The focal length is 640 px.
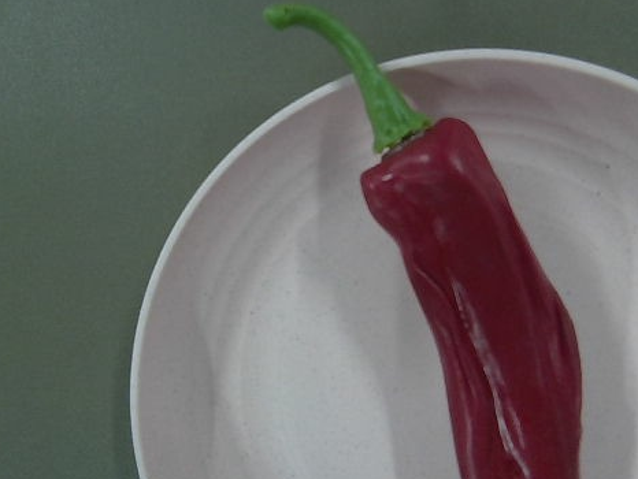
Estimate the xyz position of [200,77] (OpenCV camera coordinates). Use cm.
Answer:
(-4.1, -5.6, 21.7)

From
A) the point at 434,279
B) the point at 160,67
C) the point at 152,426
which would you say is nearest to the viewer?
the point at 434,279

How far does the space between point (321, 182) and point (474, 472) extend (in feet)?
0.303

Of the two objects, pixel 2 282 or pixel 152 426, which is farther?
pixel 2 282

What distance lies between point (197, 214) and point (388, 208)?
0.057 metres

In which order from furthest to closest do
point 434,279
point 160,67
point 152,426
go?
point 160,67 > point 152,426 > point 434,279

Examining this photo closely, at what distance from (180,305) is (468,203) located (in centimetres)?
9.2

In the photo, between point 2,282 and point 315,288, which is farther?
point 2,282

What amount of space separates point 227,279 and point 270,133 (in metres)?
0.050

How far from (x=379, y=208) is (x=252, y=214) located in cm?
4.6

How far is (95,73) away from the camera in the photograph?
0.735 ft

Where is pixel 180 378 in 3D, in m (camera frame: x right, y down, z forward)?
(-0.043, 0.043, 0.200)

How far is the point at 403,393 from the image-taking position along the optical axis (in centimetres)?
19.9

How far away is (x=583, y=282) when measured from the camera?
0.190m

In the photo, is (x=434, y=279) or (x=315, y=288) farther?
(x=315, y=288)

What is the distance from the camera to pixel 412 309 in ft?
0.651

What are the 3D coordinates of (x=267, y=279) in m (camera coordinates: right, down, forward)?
(-0.016, 0.013, 0.203)

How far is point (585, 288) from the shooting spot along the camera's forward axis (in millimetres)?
190

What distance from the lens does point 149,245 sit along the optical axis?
0.221m

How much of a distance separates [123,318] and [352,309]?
82mm

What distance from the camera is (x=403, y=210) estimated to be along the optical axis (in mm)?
164

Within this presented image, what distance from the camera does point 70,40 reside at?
0.226 m

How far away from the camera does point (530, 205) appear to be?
0.628 feet
